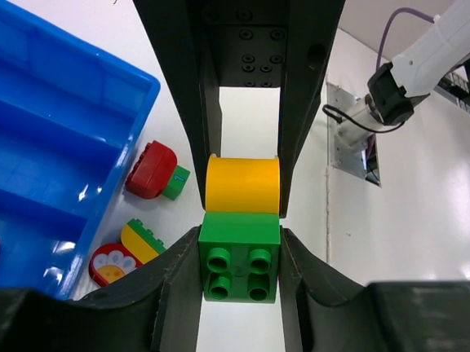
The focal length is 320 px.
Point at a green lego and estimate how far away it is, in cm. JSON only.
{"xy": [238, 244], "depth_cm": 12.3}
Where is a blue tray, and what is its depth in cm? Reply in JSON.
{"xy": [71, 105], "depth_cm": 38.4}
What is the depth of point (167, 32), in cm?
12.6
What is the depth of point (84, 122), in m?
0.384
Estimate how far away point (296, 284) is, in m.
0.084
